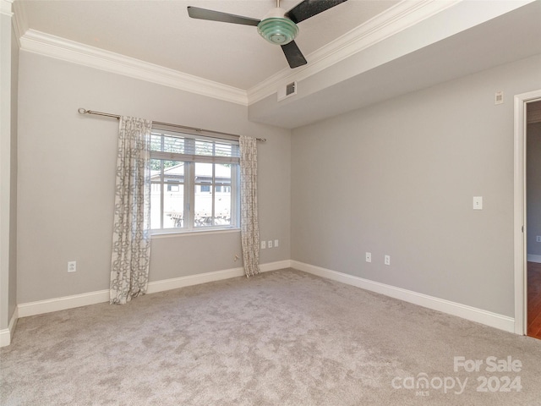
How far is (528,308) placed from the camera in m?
2.86

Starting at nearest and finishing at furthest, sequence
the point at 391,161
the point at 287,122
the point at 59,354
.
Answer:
1. the point at 59,354
2. the point at 391,161
3. the point at 287,122

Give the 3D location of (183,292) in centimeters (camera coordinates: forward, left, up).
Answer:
(341, 111, -113)

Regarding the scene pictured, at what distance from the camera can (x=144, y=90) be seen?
333cm

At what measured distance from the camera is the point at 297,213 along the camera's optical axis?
463 centimetres

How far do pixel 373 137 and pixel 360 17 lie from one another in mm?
1470

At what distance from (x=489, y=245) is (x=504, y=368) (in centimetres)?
111

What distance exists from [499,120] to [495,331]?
1905mm

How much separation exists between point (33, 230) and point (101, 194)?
69 centimetres

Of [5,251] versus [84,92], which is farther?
[84,92]

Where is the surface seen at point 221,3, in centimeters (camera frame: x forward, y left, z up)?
(224, 41, 166)

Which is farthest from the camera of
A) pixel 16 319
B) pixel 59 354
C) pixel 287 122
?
pixel 287 122

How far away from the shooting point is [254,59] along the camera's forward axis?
3094 millimetres

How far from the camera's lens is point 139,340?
223 centimetres

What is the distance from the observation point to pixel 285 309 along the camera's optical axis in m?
2.86

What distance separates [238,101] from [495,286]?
383 cm

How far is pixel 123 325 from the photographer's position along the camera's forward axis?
250cm

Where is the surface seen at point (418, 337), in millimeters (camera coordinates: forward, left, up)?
(2285, -1264, -1142)

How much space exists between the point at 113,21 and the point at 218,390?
3154 millimetres

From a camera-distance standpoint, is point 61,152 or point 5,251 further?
point 61,152

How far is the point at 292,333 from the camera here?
2.35 m

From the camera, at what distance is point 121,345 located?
2150 mm

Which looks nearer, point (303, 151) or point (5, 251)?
point (5, 251)
